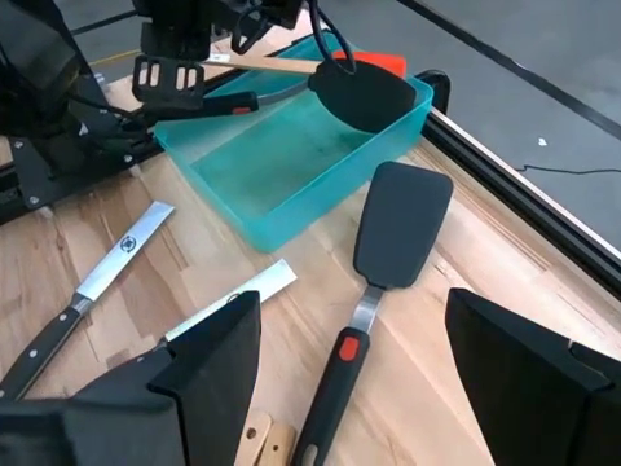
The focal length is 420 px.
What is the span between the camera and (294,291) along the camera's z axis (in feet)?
1.300

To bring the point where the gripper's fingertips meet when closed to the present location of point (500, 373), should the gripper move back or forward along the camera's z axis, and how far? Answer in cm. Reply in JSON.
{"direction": "back", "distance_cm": 3.0}

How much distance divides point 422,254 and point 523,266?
0.098 meters

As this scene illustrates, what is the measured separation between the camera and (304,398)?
0.339 m

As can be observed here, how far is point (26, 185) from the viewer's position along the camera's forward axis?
0.469 m

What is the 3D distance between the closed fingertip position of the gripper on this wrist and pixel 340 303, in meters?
0.280

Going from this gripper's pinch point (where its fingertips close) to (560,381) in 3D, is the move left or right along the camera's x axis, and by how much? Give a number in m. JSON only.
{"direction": "right", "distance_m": 0.025}

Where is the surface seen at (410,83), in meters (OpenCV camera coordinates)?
(0.110, -0.164, 0.456)

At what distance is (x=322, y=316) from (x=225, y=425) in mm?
305

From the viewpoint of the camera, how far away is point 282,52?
1.892ft

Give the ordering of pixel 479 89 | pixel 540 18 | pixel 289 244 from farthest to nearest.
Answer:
pixel 540 18 > pixel 479 89 > pixel 289 244

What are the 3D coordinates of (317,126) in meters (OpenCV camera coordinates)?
(0.010, -0.134, 0.526)

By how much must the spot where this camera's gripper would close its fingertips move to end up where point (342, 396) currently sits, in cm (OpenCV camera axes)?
(1.1, 10.5, 20.7)

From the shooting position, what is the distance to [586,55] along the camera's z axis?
6.358 ft

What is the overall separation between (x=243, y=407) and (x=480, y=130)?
182.8 centimetres

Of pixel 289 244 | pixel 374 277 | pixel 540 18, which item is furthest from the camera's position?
pixel 540 18

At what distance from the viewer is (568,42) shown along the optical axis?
2.002 meters

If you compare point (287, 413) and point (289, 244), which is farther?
point (289, 244)

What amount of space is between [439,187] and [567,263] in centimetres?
14.0

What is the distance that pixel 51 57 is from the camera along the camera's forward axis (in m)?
0.393

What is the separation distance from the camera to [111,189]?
0.493 meters

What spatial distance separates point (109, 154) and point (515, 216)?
453mm

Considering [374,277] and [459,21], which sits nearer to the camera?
[374,277]

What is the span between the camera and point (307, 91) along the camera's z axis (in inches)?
22.33

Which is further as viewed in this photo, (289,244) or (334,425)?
(289,244)

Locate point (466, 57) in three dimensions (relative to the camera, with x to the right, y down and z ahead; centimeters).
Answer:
(75.6, -84.9, 199.8)

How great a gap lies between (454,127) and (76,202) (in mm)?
451
